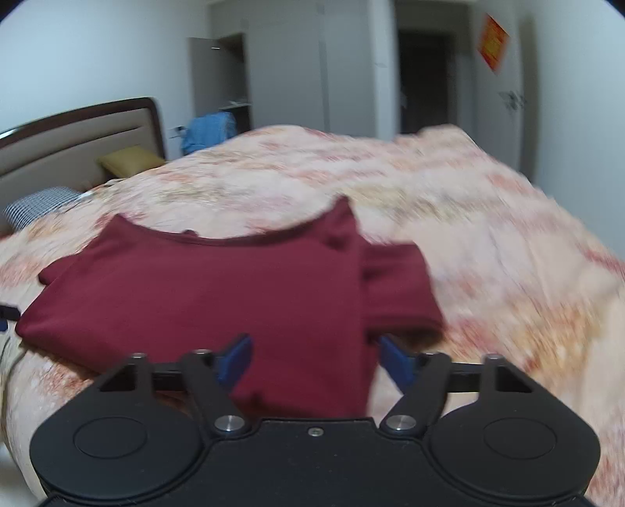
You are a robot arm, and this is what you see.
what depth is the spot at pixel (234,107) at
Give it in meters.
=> Close to 2.89 meters.
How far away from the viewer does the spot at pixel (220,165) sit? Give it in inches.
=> About 42 inches.
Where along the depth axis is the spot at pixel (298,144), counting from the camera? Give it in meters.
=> The spot at pixel (298,144) sits about 1.41 meters away.
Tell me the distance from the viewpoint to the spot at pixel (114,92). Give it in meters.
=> Roughly 1.57 meters.
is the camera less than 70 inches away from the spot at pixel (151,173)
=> Yes.
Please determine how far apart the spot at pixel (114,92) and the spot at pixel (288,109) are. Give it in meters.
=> It comes to 1.71 meters.
